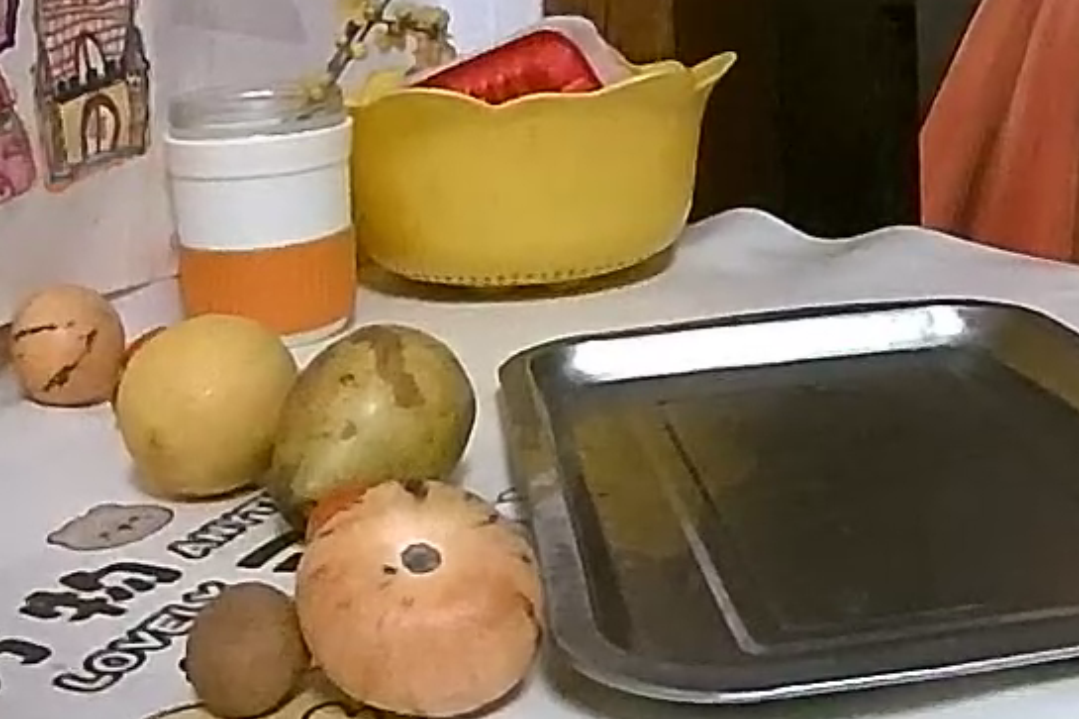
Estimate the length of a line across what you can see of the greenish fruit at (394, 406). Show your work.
Physical size ≈ 5.9 cm
Edge pixels: (273, 445), (469, 382)
Apparent size = √((469 - 273)² + (445 - 382)²) = 206 px
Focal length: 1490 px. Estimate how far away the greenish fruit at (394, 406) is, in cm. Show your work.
Distance from the camera = focal length · physical size / apparent size = 1490 · 5.9 / 206 = 42.7 cm
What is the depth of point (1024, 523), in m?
0.40
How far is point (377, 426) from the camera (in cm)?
40.2
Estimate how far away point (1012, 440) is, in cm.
46.1
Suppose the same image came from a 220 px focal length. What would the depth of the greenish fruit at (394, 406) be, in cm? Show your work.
Distance from the camera = focal length · physical size / apparent size = 220 · 5.9 / 206 = 6.3 cm
